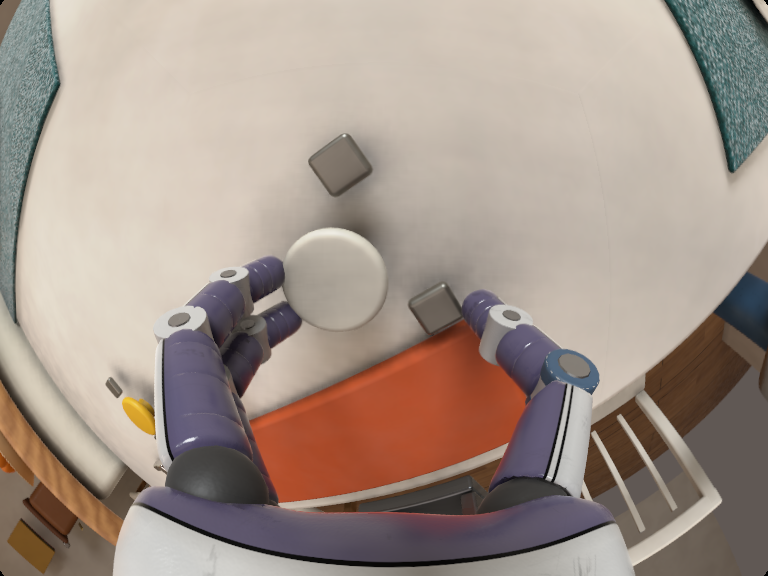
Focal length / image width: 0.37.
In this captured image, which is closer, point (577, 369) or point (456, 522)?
point (456, 522)

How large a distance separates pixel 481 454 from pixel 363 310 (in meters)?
0.183

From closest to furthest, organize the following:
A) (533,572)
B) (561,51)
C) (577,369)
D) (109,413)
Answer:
(533,572) → (577,369) → (561,51) → (109,413)

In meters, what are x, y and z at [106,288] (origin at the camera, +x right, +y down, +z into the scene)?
(-0.240, 0.000, 0.166)

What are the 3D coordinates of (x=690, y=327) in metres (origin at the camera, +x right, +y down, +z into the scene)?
(0.280, 0.036, 0.153)

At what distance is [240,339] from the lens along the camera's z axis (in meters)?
0.099

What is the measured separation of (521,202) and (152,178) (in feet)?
0.717

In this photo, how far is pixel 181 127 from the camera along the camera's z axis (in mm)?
120

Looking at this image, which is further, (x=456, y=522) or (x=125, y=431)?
(x=125, y=431)

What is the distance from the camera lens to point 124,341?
186mm

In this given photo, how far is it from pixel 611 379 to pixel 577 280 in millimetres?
109

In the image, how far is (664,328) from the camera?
0.154 meters

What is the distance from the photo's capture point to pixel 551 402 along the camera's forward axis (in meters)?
0.062

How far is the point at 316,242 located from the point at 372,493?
0.861ft

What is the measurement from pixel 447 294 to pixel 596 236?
10.0cm

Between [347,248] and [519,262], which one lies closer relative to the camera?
[347,248]

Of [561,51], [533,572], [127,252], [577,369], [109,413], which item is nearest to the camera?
[533,572]

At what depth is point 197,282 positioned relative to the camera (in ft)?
0.517

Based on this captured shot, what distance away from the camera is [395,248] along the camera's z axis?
0.473 feet

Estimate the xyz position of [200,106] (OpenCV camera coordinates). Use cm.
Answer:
(-10.3, -10.2, 11.5)

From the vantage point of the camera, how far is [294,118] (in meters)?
0.120

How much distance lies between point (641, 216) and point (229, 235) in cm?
25.1

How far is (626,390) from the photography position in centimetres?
54.9
